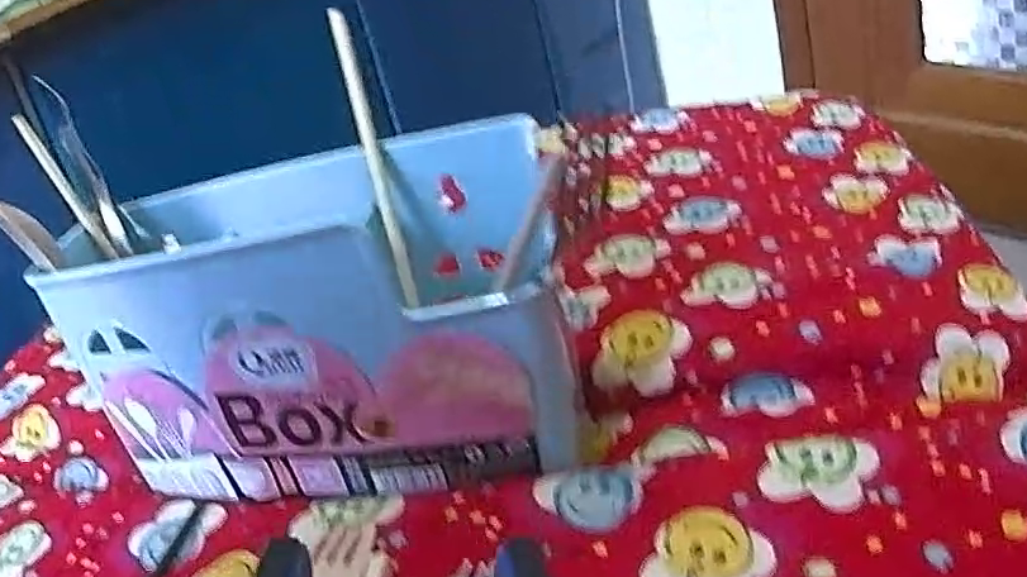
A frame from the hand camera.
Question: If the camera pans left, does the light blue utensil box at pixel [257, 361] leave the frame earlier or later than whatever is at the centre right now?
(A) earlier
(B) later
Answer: (B) later

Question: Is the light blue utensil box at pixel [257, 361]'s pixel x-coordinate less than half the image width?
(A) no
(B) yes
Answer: (B) yes

